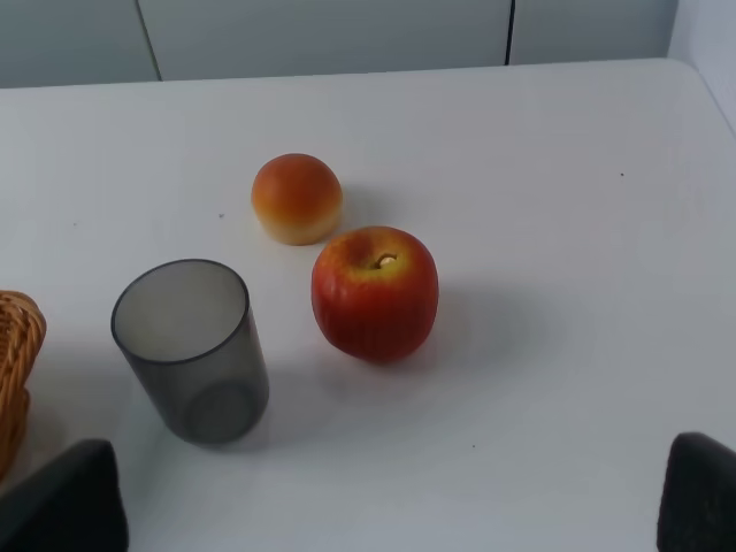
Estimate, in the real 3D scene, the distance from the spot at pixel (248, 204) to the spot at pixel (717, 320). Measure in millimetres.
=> Best guess: 345 mm.
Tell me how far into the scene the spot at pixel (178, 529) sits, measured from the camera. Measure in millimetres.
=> Approximately 378 mm.
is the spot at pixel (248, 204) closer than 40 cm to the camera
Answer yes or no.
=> no
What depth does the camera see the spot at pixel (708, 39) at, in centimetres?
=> Approximately 63.1 cm.
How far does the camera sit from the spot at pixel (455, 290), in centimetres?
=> 47.9 cm from the camera.
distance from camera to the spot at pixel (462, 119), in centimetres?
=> Depth: 61.0 cm.
